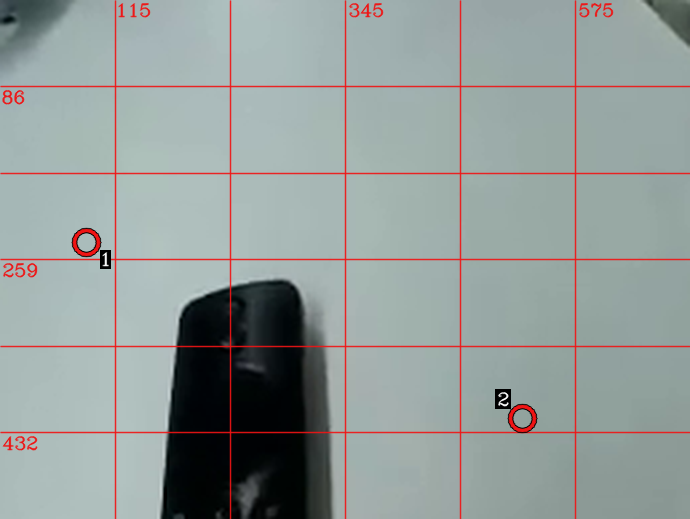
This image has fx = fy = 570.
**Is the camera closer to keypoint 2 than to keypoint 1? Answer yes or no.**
yes

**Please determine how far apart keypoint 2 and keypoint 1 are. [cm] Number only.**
16.2

